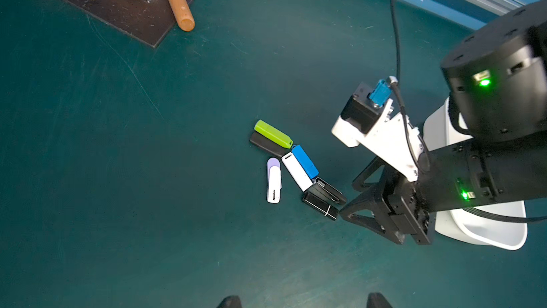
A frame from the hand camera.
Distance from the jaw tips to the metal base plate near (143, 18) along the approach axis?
About 11.9 inches
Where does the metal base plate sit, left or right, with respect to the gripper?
Left
